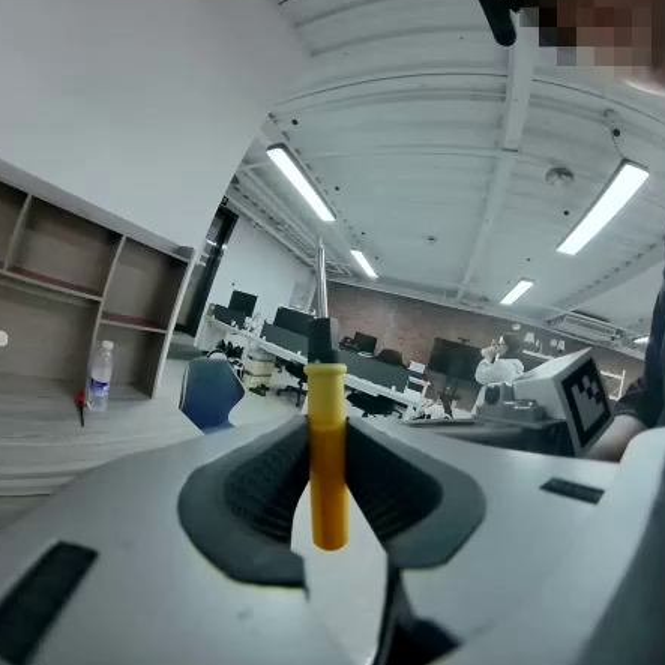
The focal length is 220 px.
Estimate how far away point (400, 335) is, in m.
4.636
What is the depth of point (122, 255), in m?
0.619
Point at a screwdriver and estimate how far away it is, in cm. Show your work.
Position in the image: (323, 370)
Edge pixels: (308, 395), (344, 394)
Apparent size = √((344 - 308)² + (395 - 394)²) = 36 px
Real size ≈ 1.8 cm
Distance = focal length × real size / apparent size = 220 × 1.8 / 36 = 11.0 cm
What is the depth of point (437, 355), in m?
4.256
